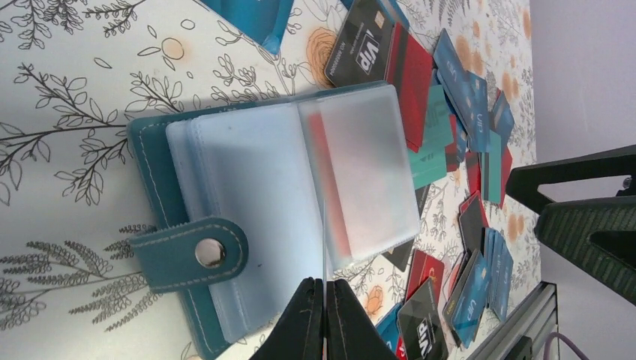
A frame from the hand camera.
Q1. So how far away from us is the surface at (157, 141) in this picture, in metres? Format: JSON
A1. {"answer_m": 0.123}

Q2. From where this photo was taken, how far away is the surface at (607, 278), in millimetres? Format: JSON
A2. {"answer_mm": 117}

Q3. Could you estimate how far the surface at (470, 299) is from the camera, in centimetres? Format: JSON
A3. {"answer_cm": 32.8}

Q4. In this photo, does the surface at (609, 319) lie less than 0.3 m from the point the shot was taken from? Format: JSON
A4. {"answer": false}

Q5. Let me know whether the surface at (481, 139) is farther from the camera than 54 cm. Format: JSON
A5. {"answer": false}

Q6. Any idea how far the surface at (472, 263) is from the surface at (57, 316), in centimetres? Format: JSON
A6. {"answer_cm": 33.5}

